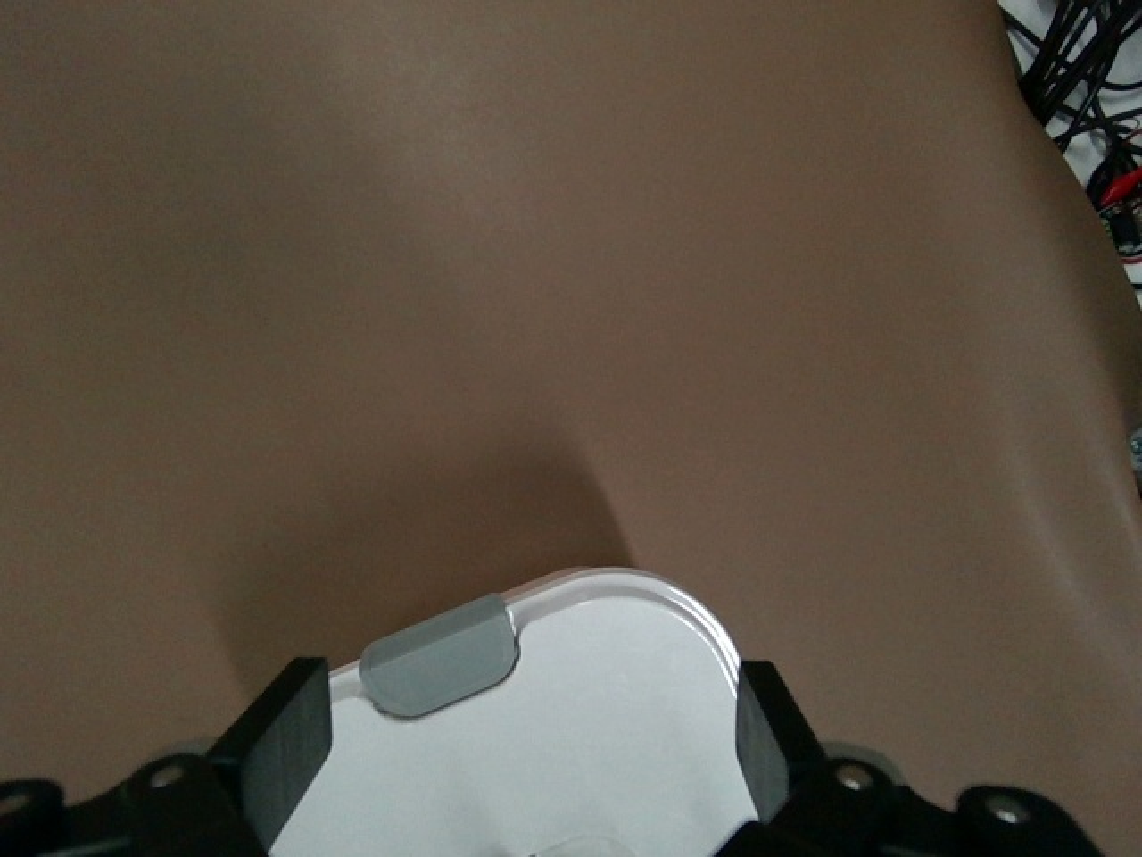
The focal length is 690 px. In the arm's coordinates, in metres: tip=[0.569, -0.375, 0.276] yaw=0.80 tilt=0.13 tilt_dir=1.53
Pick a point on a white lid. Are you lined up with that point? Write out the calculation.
White lid: at (596, 750)
Going straight down, the gripper lands at: (520, 532)
Offset right in the picture ≈ 0.030 m
Offset up in the picture ≈ -0.073 m
Picture right, in the arm's axes = (cos(yaw), sin(yaw)) = (cos(0.80), sin(0.80)) = (0.697, 0.717)
Picture up, in the arm's axes = (-sin(yaw), cos(yaw)) = (-0.717, 0.697)
Move = offset right × picture right + offset up × picture up = 0.030 × (0.697, 0.717) + (-0.073) × (-0.717, 0.697) = (0.073, -0.029) m
Goal = tip + move = (0.569, -0.375) + (0.073, -0.029) = (0.642, -0.404) m
Length of the move = √(0.073² + (-0.029)²) = 0.079 m
Lined up (within 0.02 m)? 0.079 ≥ 0.02, so no
